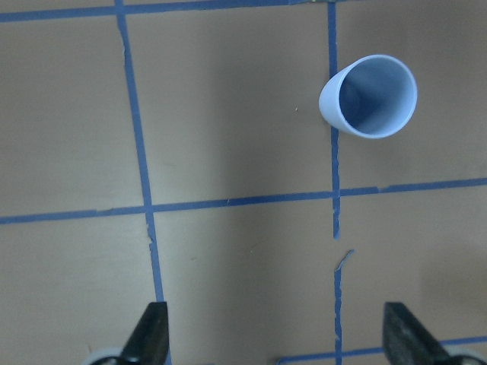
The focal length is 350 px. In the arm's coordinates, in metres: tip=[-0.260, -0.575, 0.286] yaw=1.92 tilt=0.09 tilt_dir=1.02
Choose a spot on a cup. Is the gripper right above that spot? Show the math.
Cup: pixel (367, 100)
Going straight down, the gripper lands at: (241, 187)
Gap right in the image ≈ 0.154 m
Gap up in the image ≈ 0.108 m
Image right, in the arm's axes = (cos(yaw), sin(yaw)) = (cos(1.92), sin(1.92)) = (-0.342, 0.940)
Image up, in the arm's axes = (-sin(yaw), cos(yaw)) = (-0.940, -0.342)
Move = gap right · image right + gap up · image up = 0.154 · (-0.342, 0.940) + 0.108 · (-0.940, -0.342) = (-0.154, 0.108) m
Target = tip + move = (-0.260, -0.575) + (-0.154, 0.108) = (-0.414, -0.467) m
Distance to move = √((-0.154)² + 0.108²) = 0.188 m
Lined up (within 0.02 m)? 0.188 ≥ 0.02, so no
